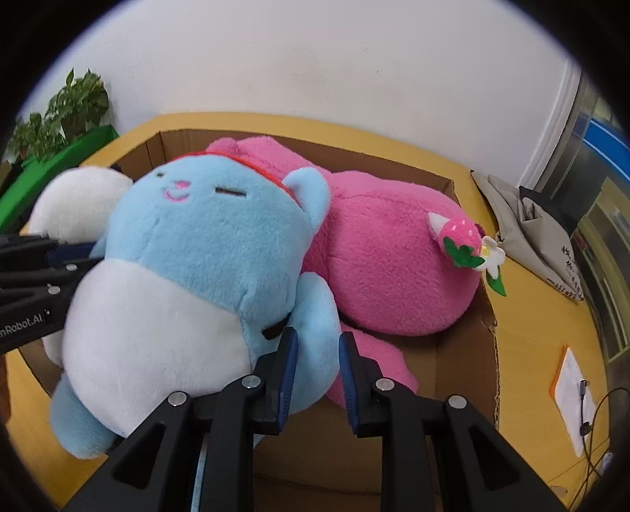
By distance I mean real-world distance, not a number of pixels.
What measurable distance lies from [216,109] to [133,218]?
2.584 feet

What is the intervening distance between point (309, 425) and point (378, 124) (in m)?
0.71

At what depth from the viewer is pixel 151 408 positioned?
61 mm

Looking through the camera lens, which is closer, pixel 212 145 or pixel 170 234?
pixel 170 234

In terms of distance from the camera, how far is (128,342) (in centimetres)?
6.3

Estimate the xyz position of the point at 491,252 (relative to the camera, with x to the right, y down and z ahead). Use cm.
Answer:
(9.3, -1.0, 10.4)

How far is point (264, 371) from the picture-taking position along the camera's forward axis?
0.08 m

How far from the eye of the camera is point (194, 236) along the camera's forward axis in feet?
0.27

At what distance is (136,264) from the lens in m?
0.07

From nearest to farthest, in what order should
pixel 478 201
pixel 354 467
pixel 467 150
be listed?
pixel 354 467 < pixel 478 201 < pixel 467 150

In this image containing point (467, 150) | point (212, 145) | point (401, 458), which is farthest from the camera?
point (467, 150)

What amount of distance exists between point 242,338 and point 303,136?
1.774ft

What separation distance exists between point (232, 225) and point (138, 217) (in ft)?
0.13

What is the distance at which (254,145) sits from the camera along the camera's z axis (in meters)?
0.18

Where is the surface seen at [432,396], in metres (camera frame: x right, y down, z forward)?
(0.103, 0.111, 0.178)

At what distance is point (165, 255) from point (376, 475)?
0.20 m

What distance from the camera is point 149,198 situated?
0.08 metres

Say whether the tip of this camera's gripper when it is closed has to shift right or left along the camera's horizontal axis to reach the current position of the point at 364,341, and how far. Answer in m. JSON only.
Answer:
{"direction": "right", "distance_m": 0.030}

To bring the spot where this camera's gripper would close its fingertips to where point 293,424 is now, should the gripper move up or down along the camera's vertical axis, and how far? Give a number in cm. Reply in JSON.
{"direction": "down", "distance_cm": 7.8}

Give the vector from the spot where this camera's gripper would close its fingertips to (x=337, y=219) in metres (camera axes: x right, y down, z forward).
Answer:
(0.013, -0.072, 0.032)

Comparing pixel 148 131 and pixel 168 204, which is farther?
pixel 148 131

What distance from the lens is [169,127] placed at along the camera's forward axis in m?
0.52

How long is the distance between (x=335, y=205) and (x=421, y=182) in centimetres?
17.8

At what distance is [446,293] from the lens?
0.486 feet

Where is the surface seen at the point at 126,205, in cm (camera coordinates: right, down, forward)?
(-8.1, -2.8, 7.7)

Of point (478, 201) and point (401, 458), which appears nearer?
point (401, 458)

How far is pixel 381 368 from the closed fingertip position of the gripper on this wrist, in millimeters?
54
